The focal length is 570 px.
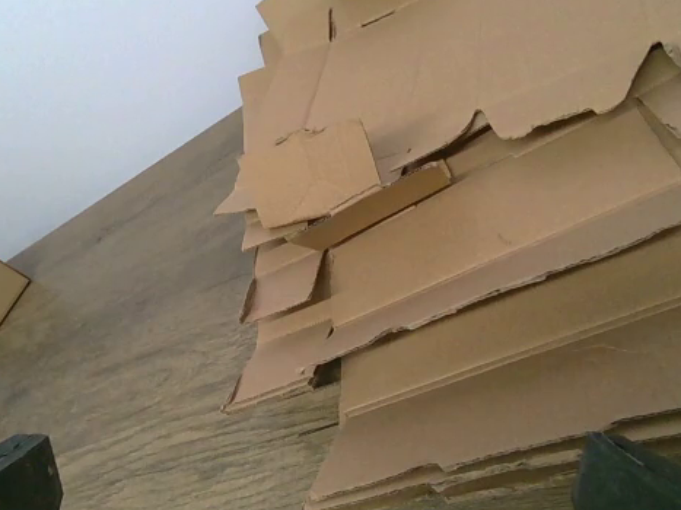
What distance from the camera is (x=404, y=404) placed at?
257 millimetres

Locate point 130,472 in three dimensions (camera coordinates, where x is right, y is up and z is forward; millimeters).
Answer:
(-135, -141, 356)

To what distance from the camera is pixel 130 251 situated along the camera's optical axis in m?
0.56

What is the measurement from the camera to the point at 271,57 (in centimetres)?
54.6

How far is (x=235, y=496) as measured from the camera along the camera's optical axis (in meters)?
0.29

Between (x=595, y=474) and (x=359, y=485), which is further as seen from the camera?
(x=359, y=485)

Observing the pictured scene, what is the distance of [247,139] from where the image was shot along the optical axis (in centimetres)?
46.9

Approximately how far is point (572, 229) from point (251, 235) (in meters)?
0.20

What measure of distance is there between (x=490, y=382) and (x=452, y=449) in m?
0.04

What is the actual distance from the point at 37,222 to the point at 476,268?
704 millimetres

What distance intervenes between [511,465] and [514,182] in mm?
159

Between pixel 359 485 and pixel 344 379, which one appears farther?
pixel 344 379

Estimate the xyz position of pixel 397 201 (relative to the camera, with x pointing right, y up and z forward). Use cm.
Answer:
(3.2, 3.0, 33.0)

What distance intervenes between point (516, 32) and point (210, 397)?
0.30 meters

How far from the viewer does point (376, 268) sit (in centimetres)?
31.9

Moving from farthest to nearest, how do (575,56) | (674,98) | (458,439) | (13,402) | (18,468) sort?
1. (13,402)
2. (575,56)
3. (674,98)
4. (458,439)
5. (18,468)

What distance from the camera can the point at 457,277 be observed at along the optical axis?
0.929 ft

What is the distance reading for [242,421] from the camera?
324mm

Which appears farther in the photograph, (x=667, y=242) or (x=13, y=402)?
(x=13, y=402)

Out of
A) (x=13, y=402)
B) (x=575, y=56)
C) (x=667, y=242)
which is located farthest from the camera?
(x=13, y=402)

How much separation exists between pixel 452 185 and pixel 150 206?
1.234ft

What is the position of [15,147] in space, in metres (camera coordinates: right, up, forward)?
(-0.406, 0.134, 0.685)

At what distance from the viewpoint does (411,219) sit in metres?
0.33
